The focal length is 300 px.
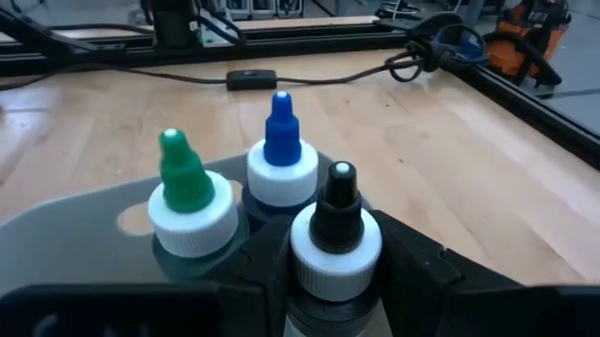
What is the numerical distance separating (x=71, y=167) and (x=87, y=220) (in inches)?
6.10

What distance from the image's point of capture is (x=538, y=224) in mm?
220

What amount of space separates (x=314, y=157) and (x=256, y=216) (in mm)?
30

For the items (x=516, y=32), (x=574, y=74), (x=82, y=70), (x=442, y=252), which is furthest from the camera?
(x=574, y=74)

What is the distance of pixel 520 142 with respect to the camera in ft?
0.975

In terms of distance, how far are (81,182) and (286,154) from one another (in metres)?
0.218

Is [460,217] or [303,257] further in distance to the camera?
[460,217]

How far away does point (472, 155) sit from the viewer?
28.0 cm

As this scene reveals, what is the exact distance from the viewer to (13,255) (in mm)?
115

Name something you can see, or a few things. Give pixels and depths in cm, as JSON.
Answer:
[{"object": "black-tipped bottle", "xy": [335, 245], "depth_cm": 8.3}, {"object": "blue-tipped bottle", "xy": [280, 168], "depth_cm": 10.6}, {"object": "green-tipped bottle", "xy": [190, 202], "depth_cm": 9.3}]

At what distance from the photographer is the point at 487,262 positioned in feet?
0.642

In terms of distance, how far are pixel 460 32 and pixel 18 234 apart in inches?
20.90

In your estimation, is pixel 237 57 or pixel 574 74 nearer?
pixel 237 57

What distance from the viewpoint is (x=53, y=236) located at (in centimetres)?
12.6

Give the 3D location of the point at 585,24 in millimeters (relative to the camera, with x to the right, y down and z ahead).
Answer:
(3206, -1648, 3427)

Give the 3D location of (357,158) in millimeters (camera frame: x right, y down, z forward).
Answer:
(50, -10, 271)

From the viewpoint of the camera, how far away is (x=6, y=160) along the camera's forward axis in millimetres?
256

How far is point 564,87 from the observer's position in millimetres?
2265
